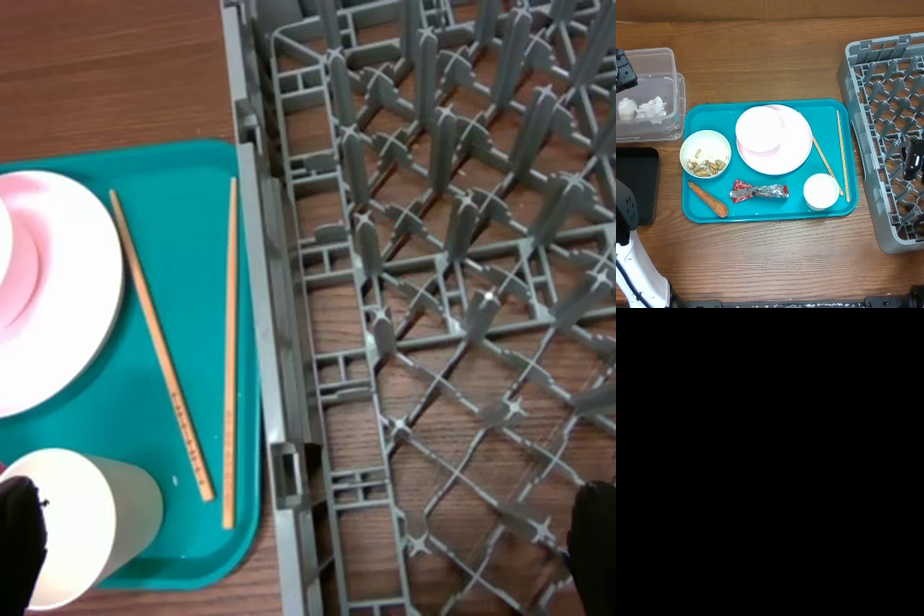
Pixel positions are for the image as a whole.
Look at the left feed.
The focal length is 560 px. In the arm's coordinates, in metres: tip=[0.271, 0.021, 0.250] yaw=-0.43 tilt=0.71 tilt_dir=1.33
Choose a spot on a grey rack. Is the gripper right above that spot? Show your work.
Grey rack: pixel (533, 257)
Where the gripper would land: (371, 471)
Offset right in the picture ≈ 0.104 m
Offset up in the picture ≈ 0.129 m
Picture right, in the arm's axes = (cos(yaw), sin(yaw)) = (cos(-0.43), sin(-0.43)) = (0.909, -0.417)
Picture up, in the arm's axes = (-sin(yaw), cos(yaw)) = (0.417, 0.909)
Move = offset right · picture right + offset up · picture up = 0.104 · (0.909, -0.417) + 0.129 · (0.417, 0.909) = (0.148, 0.074) m
New position = tip + move = (0.271, 0.021) + (0.148, 0.074) = (0.419, 0.095) m
Distance to move = √(0.148² + 0.074²) = 0.165 m
Lined up (within 0.02 m)? 0.165 ≥ 0.02, so no
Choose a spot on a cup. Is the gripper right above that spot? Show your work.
Cup: pixel (79, 503)
Where the gripper would land: (371, 471)
Offset right in the picture ≈ -0.142 m
Offset up in the picture ≈ -0.017 m
Picture right, in the arm's axes = (cos(yaw), sin(yaw)) = (cos(-0.43), sin(-0.43)) = (0.909, -0.417)
Picture up, in the arm's axes = (-sin(yaw), cos(yaw)) = (0.417, 0.909)
Move = offset right · picture right + offset up · picture up = -0.142 · (0.909, -0.417) + (-0.017) · (0.417, 0.909) = (-0.136, 0.044) m
New position = tip + move = (0.271, 0.021) + (-0.136, 0.044) = (0.135, 0.065) m
Distance to move = √((-0.136)² + 0.044²) = 0.143 m
Lined up (within 0.02 m)? 0.143 ≥ 0.02, so no
